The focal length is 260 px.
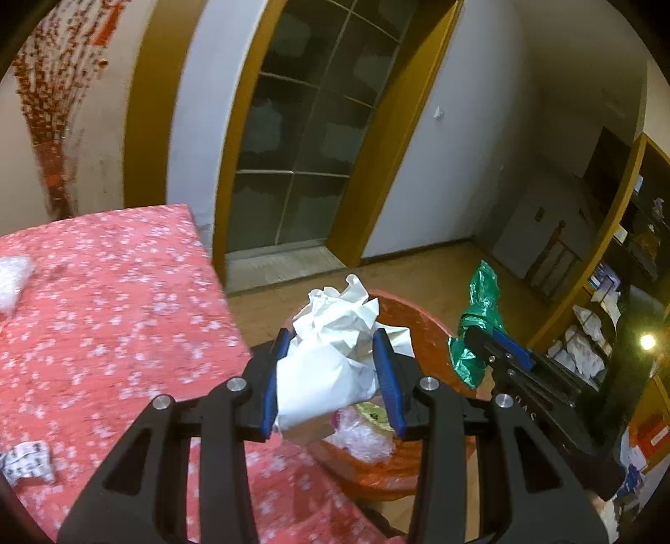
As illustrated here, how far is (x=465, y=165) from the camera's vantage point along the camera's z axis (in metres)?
1.915

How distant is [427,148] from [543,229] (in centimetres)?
291.0

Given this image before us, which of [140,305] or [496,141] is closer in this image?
[140,305]

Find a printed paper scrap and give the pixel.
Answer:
(27,463)

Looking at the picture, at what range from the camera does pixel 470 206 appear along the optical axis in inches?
100.57

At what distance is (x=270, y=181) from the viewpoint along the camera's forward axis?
52.18 inches

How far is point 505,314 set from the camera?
214.3 cm

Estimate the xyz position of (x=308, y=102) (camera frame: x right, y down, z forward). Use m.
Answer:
(-0.130, -0.887, 1.117)

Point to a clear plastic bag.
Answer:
[13, 280]

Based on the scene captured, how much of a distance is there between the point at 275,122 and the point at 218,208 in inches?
21.39

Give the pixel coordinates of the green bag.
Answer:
[481,317]

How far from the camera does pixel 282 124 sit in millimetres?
1129

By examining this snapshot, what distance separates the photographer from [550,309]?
2.795 metres

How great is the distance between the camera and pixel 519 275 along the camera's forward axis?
130.19 inches

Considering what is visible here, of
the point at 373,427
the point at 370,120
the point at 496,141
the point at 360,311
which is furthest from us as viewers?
the point at 496,141

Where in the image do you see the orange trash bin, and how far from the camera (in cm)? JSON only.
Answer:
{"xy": [435, 334], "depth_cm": 35.7}

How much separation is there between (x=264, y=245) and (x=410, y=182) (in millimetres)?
1051

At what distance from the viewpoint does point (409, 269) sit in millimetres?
2062

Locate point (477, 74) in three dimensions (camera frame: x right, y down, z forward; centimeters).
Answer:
(104.5, -145.3, 122.4)

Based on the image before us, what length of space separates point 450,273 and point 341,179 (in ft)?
4.524

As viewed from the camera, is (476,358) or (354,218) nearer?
(476,358)

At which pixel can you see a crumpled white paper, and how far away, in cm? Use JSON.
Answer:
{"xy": [335, 342], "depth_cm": 10.4}

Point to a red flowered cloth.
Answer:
(104, 293)
